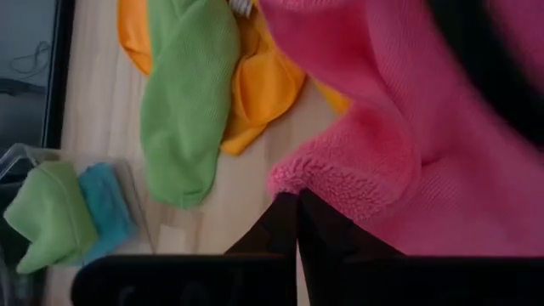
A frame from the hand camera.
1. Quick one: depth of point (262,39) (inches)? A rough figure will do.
Approximately 10 in.
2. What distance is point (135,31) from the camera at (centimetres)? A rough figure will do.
Approximately 33 cm.
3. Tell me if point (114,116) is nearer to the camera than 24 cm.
No.
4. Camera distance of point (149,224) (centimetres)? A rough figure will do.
Approximately 32 cm.
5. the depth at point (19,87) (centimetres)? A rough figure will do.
Approximately 44 cm.
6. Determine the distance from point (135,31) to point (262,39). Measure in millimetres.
Approximately 190 mm.
